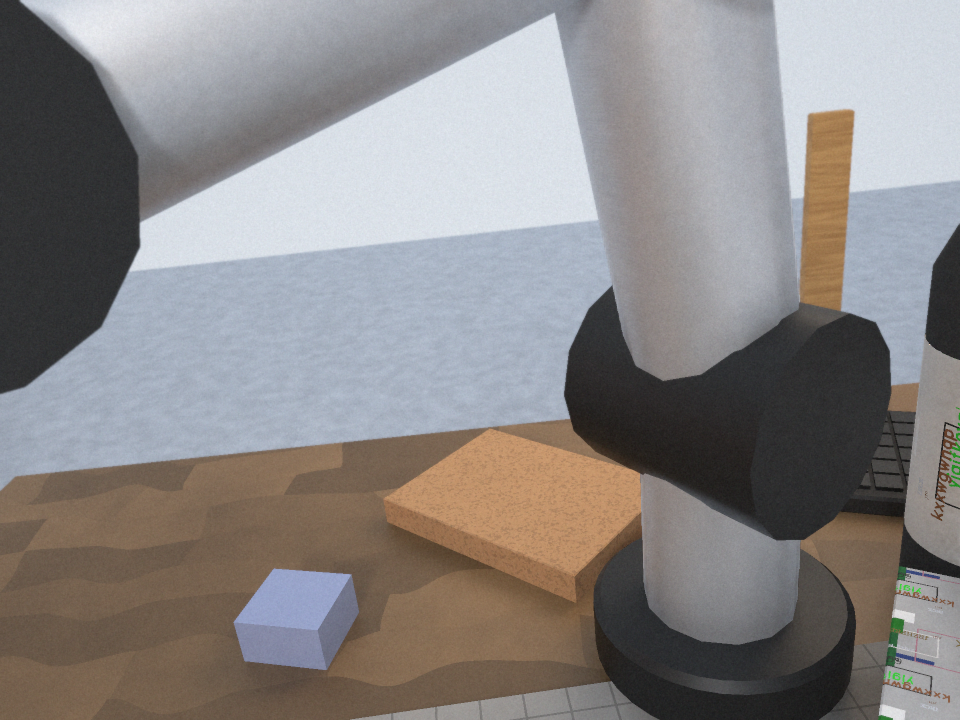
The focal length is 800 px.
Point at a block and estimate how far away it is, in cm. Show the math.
Location: (297, 618)
Edge pixels: (240, 614), (352, 623)
Apparent size = √((352 - 240)² + (623 - 614)²) = 112 px
Real size ≈ 6.4 cm
Distance = focal length × real size / apparent size = 800 × 6.4 / 112 = 45.7 cm
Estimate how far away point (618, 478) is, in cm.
55.4
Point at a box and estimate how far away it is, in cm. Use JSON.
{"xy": [525, 510], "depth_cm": 52.9}
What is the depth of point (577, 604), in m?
0.470
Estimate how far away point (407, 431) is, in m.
2.461
